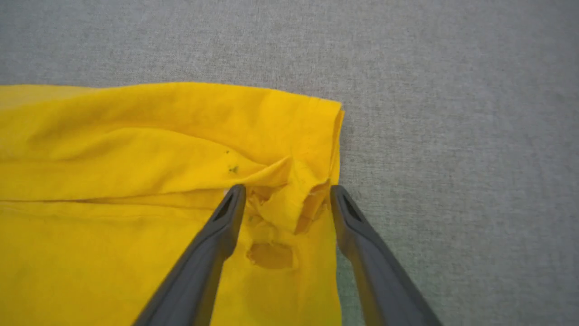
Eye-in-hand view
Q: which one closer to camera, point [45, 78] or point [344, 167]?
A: The nearer one is point [344, 167].
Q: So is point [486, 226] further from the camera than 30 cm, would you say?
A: no
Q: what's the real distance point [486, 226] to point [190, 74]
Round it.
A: The distance is about 20 cm.
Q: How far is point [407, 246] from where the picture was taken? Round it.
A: It's 12 cm away.
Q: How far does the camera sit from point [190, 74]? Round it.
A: Looks like 15 cm.
